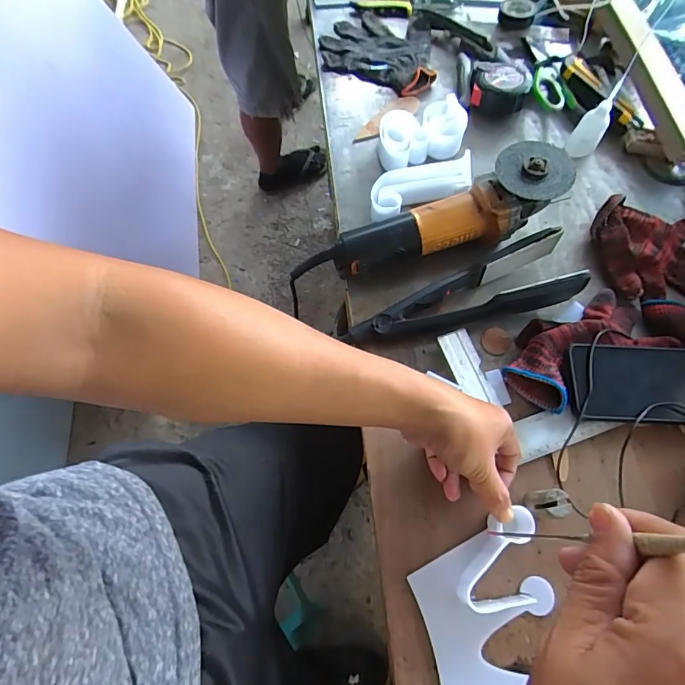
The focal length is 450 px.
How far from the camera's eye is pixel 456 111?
1.977 feet

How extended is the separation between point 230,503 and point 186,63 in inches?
70.28

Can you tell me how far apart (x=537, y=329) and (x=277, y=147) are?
44.20 inches

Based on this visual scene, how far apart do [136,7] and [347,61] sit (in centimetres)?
157.1

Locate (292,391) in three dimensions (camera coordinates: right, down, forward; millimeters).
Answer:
(-33, 32, 300)

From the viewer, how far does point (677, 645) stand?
145 millimetres

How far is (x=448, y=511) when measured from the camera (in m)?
0.441

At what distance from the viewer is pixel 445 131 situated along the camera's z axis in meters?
0.605

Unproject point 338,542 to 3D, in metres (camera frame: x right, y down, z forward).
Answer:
(-0.008, 0.496, 1.142)

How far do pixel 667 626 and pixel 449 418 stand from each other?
198 mm

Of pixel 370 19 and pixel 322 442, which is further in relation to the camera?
pixel 370 19

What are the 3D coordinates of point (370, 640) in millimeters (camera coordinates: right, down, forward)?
(65, 677, 1049)

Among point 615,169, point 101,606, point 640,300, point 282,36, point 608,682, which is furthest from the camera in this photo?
point 282,36

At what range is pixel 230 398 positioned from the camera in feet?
0.936

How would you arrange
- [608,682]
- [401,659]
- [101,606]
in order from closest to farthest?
1. [608,682]
2. [101,606]
3. [401,659]

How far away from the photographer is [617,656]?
0.154 metres

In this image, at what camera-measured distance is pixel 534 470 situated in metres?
0.450

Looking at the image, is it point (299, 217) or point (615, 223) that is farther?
point (299, 217)

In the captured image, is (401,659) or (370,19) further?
(370,19)

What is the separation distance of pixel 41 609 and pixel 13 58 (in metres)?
1.264

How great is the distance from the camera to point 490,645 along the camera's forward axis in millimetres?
397

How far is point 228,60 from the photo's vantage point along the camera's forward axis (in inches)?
38.14

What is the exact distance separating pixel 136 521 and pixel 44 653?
0.455 feet
